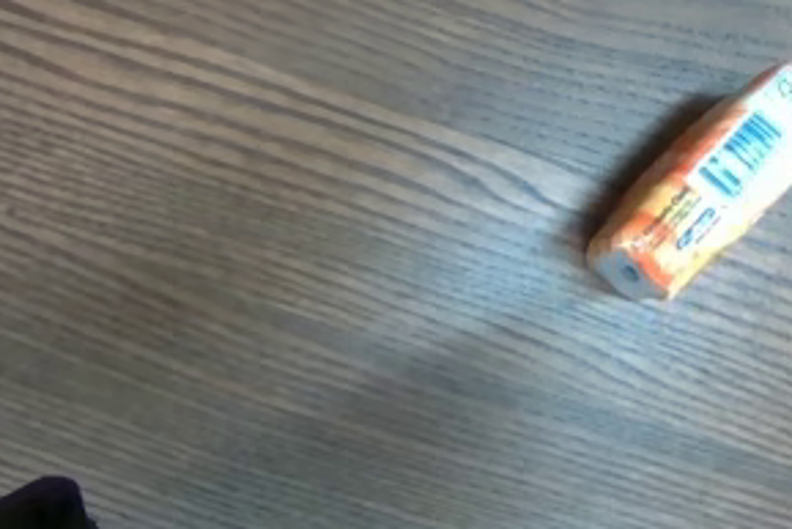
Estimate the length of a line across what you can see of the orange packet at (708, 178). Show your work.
True span ≈ 3.1 cm
Edges: (676, 144), (752, 223)
Apparent span = sqrt((752 - 676)^2 + (223 - 144)^2) = 110 px
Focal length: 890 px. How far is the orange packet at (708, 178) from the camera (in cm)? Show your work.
Depth = focal length * true span / apparent span = 890 * 3.1 / 110 = 25.1 cm
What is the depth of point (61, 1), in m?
0.28
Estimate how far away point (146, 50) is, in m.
0.28
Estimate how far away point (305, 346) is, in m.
0.28
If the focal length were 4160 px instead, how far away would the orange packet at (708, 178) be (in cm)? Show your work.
Depth = focal length * true span / apparent span = 4160 * 3.1 / 110 = 117.2 cm
